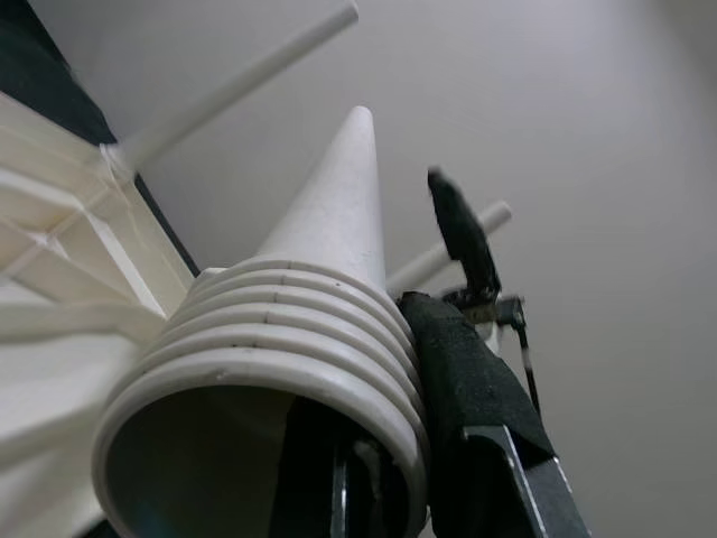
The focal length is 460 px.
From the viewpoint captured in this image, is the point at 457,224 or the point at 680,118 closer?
the point at 457,224

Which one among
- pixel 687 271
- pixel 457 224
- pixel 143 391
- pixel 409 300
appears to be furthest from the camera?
pixel 687 271

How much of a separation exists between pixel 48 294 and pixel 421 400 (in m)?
0.354

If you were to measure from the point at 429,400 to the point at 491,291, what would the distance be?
28.2 cm

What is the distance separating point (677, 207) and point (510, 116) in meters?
0.356

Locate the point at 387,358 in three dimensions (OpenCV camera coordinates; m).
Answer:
(0.004, 0.013, 0.063)

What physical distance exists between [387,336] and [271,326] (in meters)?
0.017

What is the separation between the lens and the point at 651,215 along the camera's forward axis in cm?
84.8

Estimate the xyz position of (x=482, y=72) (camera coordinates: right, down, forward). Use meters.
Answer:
(0.231, -0.354, 0.855)

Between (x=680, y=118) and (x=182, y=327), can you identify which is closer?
(x=182, y=327)

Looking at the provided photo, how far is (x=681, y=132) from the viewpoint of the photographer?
855mm

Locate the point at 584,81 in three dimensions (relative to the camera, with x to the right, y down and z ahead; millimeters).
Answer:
(424, -339, 857)

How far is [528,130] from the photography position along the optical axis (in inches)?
33.54

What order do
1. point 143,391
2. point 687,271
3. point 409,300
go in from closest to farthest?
point 143,391
point 409,300
point 687,271

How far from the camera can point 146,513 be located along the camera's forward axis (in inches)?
2.60

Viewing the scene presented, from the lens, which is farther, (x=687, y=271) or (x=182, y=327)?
(x=687, y=271)

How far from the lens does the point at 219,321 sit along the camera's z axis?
0.063 m

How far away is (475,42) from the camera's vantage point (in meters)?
0.857

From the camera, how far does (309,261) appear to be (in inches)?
2.86

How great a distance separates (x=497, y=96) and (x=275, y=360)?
90.1cm

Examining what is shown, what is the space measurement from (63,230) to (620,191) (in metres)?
0.876

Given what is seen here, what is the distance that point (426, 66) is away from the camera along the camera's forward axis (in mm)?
854

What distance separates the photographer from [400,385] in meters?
0.063
